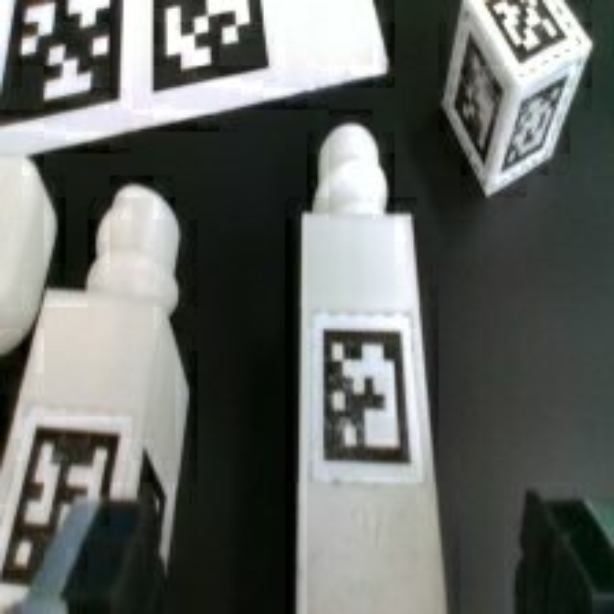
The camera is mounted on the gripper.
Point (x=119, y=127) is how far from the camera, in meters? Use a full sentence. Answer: The distance from the camera to point (x=119, y=127) is 0.173 meters.
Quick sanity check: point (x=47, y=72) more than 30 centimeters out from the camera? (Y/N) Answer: N
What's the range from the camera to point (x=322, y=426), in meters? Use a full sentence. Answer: Measured from the camera, point (x=322, y=426) is 0.101 meters away.
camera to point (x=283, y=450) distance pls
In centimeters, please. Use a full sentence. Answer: The camera is separated from point (x=283, y=450) by 13.1 centimeters.
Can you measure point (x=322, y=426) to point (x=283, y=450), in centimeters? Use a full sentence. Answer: The direct distance between point (x=322, y=426) and point (x=283, y=450) works out to 3.4 centimeters.
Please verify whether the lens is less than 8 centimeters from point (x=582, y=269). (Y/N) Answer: N
